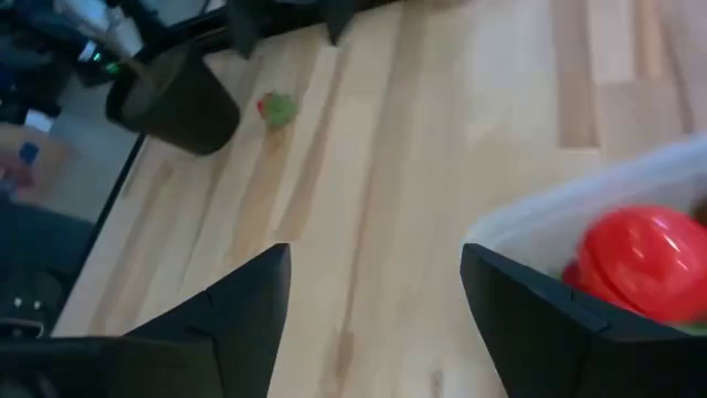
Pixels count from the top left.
The off-center distance of the plant pot at (x=178, y=105) from the gripper centerline is 18.9 cm left.
The along-axis distance from the fingertips to the plant pot at (x=178, y=105) works out to 27.4 cm.
In the gripper's camera frame, the direction toward the plant pot at (x=178, y=105) is up.
